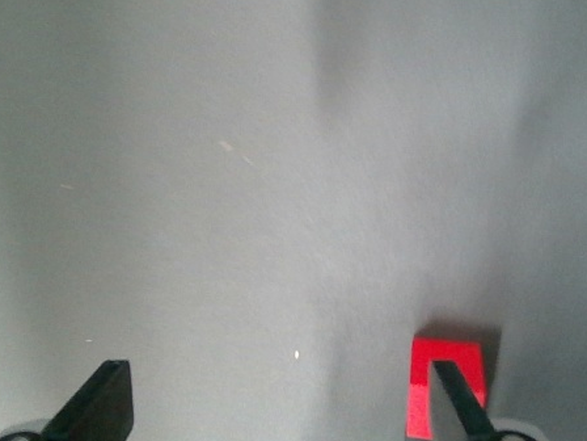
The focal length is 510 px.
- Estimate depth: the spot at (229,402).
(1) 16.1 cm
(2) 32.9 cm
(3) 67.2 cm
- 2
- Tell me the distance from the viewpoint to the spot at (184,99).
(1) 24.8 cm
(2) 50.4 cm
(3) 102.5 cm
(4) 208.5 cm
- 1
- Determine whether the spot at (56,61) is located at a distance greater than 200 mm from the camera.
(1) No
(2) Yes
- 2
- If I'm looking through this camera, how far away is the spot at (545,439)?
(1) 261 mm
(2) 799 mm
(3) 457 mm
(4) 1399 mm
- 1
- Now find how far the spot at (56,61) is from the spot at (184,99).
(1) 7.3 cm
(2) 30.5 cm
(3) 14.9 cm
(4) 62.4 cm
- 1
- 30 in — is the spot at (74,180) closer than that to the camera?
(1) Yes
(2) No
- 1
